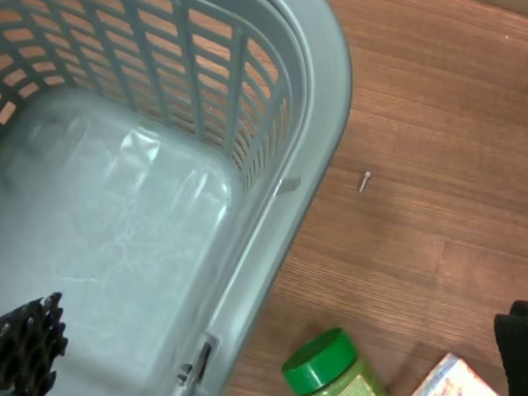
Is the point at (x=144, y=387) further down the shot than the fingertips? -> yes
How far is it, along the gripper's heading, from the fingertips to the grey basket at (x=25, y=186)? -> 29.5 centimetres
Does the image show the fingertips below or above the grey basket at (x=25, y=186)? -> below
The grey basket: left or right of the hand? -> left
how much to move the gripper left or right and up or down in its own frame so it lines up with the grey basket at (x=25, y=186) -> left by 23.6 centimetres, down by 12.7 centimetres
